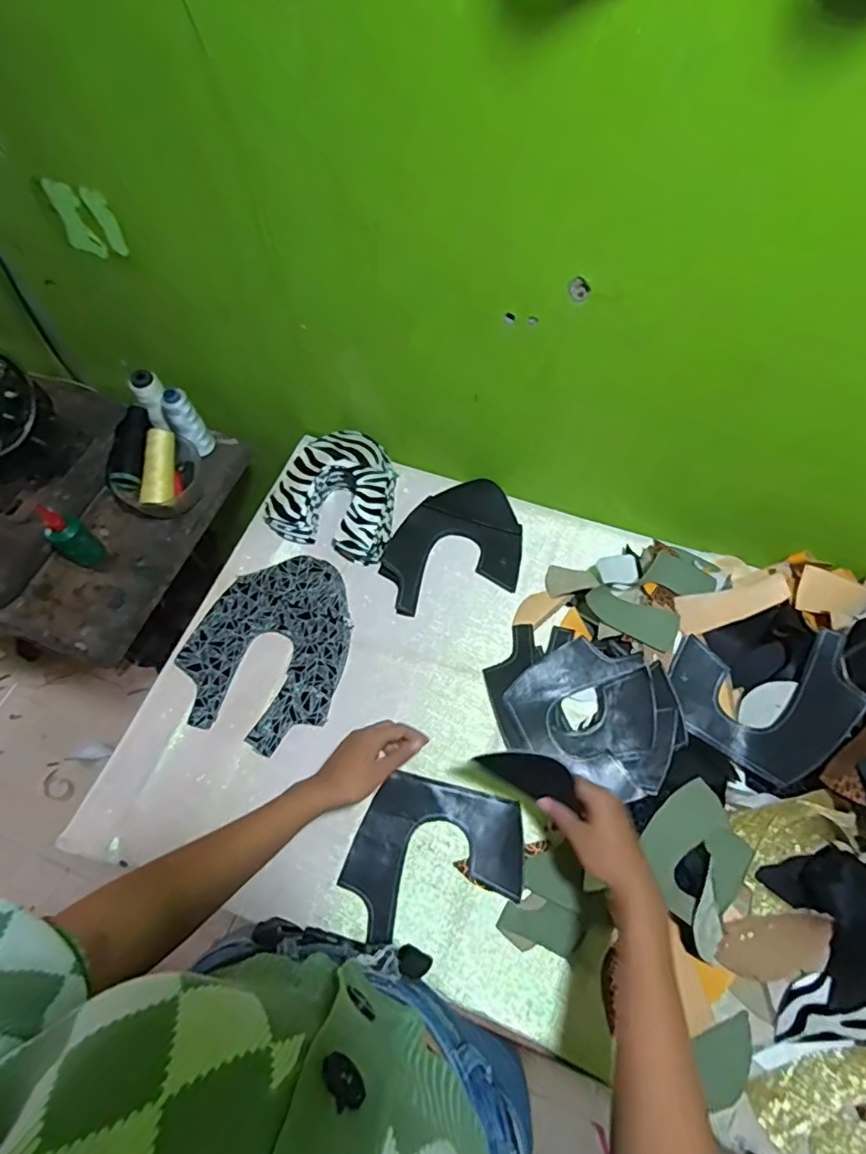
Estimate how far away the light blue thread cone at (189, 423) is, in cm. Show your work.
Edges: (164, 389), (208, 455)
True span ≈ 11.7 cm
Span in the image = √((208 - 164)² + (455 - 389)²) = 79 px
Focal length ≈ 560 px
Depth = focal length × true span / span in the image = 560 × 11.7 / 79 = 82.9 cm
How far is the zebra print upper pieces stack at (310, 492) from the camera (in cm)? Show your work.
Edges: (351, 430), (352, 562)
True span ≈ 18.7 cm
Span in the image = √((352 - 351)² + (562 - 430)²) = 132 px
Depth = focal length × true span / span in the image = 560 × 18.7 / 132 = 79.3 cm
